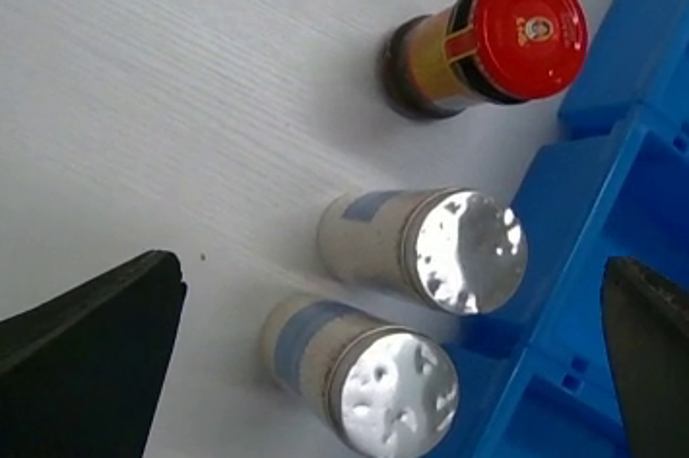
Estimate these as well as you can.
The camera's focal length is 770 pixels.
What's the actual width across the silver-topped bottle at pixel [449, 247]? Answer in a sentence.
The silver-topped bottle at pixel [449, 247] is approximately 2.0 inches in width.
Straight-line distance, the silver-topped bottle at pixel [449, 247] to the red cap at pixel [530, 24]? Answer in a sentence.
The segment joining the silver-topped bottle at pixel [449, 247] and the red cap at pixel [530, 24] has a length of 4.7 inches.
